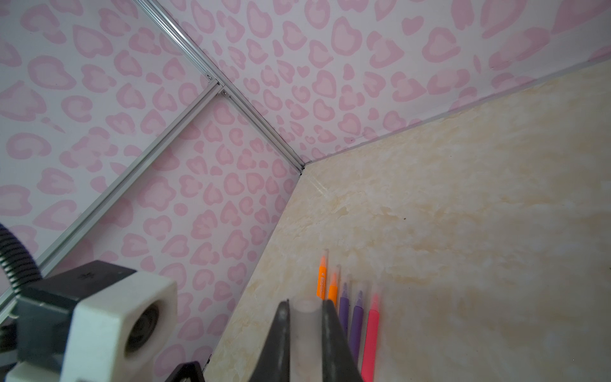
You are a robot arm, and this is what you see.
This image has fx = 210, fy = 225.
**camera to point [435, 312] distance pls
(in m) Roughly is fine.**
0.28 m

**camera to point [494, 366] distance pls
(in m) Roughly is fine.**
0.22 m

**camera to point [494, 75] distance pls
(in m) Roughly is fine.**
0.41 m

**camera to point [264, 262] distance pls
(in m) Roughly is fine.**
0.62 m

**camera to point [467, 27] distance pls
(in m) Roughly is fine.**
0.38 m

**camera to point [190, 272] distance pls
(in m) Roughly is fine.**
0.61 m

